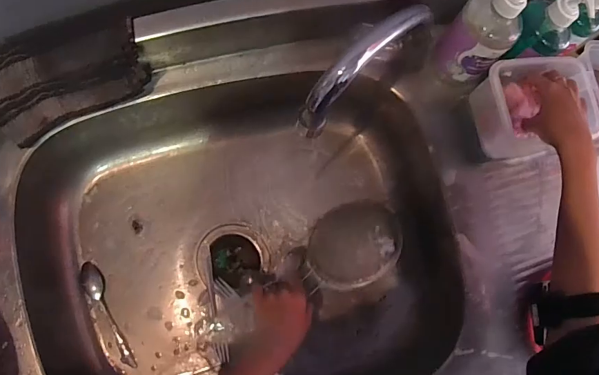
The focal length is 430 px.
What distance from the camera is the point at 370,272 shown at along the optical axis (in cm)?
54.8

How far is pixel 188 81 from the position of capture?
1.658 feet

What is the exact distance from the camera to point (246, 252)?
63.6cm

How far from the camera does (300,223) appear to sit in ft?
2.080

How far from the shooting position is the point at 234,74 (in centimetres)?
50.7

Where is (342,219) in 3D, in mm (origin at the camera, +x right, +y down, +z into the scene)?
(61, 47, 611)

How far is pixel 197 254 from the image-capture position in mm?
620

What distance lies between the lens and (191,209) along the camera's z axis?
635mm

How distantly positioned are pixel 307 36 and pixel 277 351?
0.393m

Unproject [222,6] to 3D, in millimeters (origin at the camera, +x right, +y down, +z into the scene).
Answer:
(-87, -191, 421)

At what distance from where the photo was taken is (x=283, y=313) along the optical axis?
1.659ft

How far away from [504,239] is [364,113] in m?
0.290

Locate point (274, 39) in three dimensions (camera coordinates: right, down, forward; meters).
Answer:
(-0.035, -0.185, 0.515)

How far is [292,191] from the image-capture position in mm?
640
